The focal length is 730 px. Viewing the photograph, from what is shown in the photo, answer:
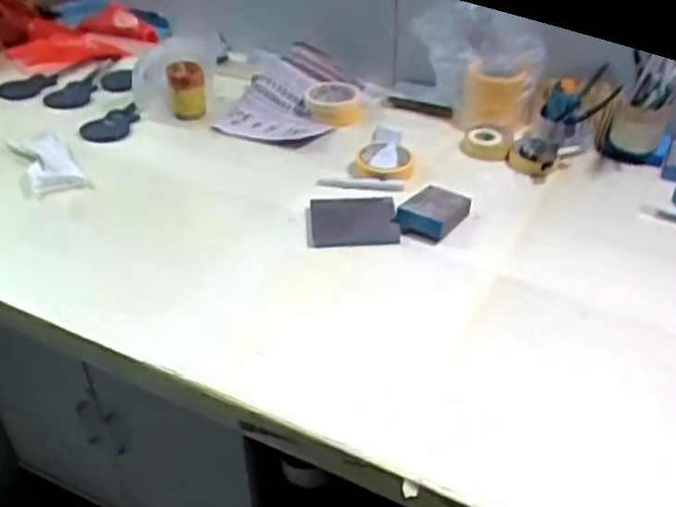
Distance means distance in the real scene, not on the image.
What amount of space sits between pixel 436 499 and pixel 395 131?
0.548 meters

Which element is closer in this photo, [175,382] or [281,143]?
[175,382]

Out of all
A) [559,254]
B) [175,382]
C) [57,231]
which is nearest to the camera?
[175,382]

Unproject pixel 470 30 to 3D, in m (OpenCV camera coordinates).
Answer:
(0.193, -0.324, 1.057)

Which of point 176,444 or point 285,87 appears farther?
point 176,444

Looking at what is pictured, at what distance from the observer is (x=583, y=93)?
42.58 inches

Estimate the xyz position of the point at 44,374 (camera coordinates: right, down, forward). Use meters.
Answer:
(-0.482, 0.199, 1.228)

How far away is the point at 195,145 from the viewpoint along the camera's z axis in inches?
43.53

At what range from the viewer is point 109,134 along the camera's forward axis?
3.790 ft

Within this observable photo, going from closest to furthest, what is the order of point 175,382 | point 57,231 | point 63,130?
point 175,382, point 57,231, point 63,130

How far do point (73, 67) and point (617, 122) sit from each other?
2.998 ft

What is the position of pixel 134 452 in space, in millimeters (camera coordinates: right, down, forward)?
(-353, 345, 1288)

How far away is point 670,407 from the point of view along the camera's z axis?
767 mm

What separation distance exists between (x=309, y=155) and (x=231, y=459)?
1.838 ft

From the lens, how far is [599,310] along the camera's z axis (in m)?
0.873

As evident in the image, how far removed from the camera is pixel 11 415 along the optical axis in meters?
1.364

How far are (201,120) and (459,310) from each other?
0.549 m

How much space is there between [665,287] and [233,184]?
582 millimetres

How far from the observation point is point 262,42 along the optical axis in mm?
1204

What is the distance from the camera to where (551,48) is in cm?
107.3

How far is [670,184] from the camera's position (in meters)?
1.026

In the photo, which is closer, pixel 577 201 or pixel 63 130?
pixel 577 201

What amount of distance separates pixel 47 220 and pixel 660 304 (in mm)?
833
